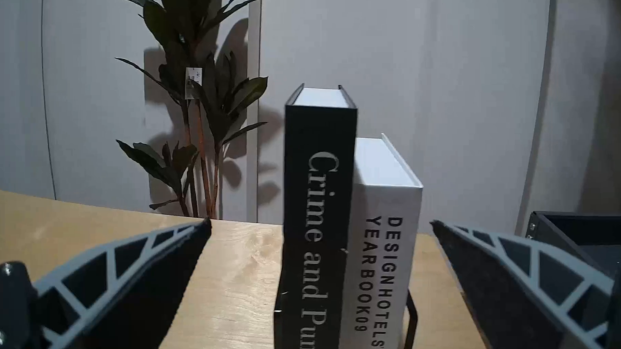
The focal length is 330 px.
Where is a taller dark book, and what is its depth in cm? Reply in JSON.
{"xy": [318, 264], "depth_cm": 19.9}
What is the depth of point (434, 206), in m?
1.507
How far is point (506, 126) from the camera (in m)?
1.420
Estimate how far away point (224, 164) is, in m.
1.528
